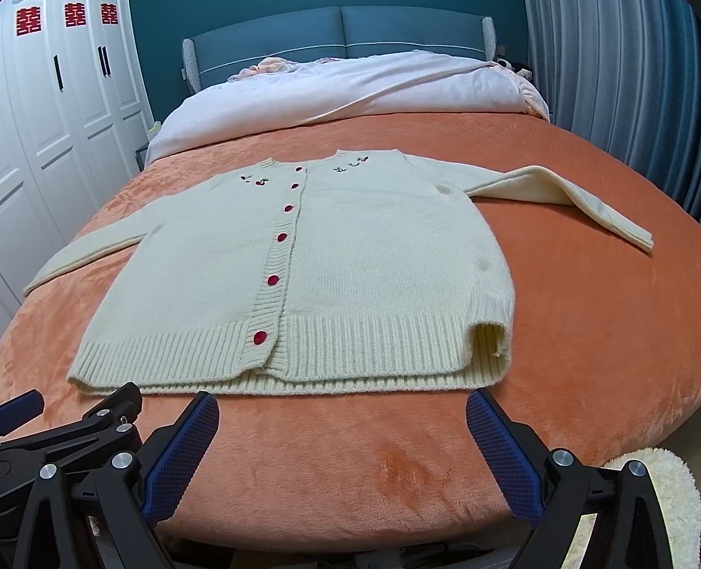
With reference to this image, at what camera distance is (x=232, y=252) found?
35.3cm

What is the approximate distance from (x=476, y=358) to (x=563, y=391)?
8.3 cm

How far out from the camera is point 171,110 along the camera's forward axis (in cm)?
161.1

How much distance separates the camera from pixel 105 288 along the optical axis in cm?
34.6

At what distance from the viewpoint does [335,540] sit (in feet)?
0.45

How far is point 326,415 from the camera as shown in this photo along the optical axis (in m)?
0.20

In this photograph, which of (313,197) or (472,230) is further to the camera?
(313,197)

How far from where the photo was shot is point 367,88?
0.95 metres

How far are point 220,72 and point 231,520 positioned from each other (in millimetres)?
1990

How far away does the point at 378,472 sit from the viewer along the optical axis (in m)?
0.17

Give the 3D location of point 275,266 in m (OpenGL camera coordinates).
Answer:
(-0.078, 0.019, -0.318)

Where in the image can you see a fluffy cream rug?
(664, 496)

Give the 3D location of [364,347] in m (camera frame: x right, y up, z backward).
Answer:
(0.011, -0.048, -0.234)

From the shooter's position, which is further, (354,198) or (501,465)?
(354,198)

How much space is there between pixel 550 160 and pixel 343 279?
70.5cm

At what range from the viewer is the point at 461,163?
1.867 ft

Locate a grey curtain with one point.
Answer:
(640,98)

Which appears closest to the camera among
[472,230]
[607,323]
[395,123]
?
[607,323]

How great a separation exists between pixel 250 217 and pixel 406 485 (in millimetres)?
381
